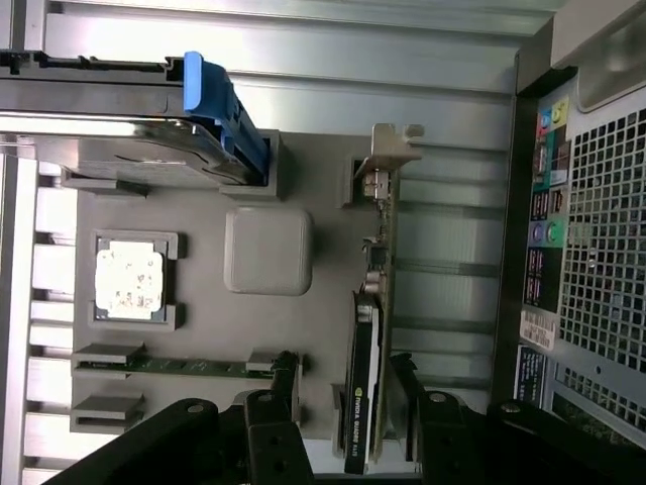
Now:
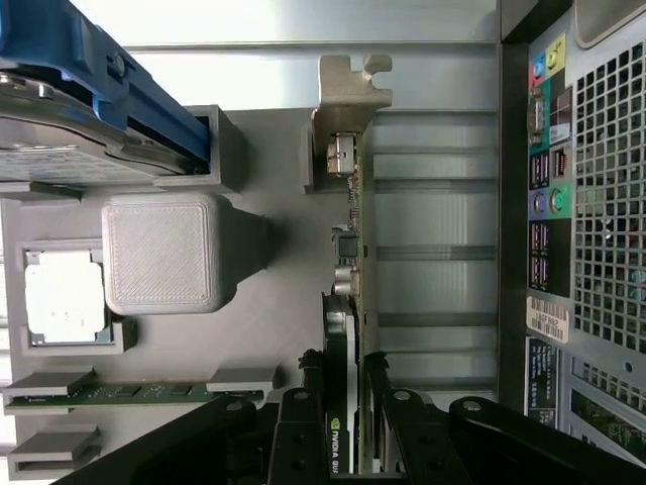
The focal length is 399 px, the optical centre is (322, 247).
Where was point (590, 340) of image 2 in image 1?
[571, 348]
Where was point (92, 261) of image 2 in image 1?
[155, 251]
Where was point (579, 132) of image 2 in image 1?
[574, 179]
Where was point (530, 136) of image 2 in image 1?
[534, 176]
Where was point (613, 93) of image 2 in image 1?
[601, 152]
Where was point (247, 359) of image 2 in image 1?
[278, 346]
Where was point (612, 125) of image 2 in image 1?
[599, 177]
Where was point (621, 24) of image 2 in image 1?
[610, 100]
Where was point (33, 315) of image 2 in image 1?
[100, 293]
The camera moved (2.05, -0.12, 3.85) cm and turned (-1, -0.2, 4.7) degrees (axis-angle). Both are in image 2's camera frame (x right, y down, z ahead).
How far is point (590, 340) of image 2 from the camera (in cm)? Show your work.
In image 1: (571, 348)
Lens distortion: small
Without the rotation = (571, 348) rotated by (1, 0.2, -4.7) degrees = (579, 320)
Disparity in y = 320 − 340 = -20 px
Pixels from centre = 320 − 247 = 73 px
Depth = (focal length × move down − pixels from centre × move ahead) ÷ disparity = (399 × (-0.12) − 73 × 3.85) ÷ (-20) = (-47.88 − 281.05) ÷ (-20) = -328.93 ÷ (-20) = 16.4 cm
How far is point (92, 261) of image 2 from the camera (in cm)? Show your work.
In image 1: (155, 251)
Lens distortion: small
Without the rotation = (155, 251) rotated by (1, 0.2, -4.7) degrees = (157, 258)
Disparity in x = 157 − 92 = 65 px
Pixels from centre = 157 − 322 = -165 px
Depth = (focal length × move right − pixels from centre × move ahead) ÷ disparity = (399 × 2.05 − (-165) × 3.85) ÷ 65 = (817.95 − (-635.25)) ÷ 65 = 1453.2 ÷ 65 = 22.4 cm
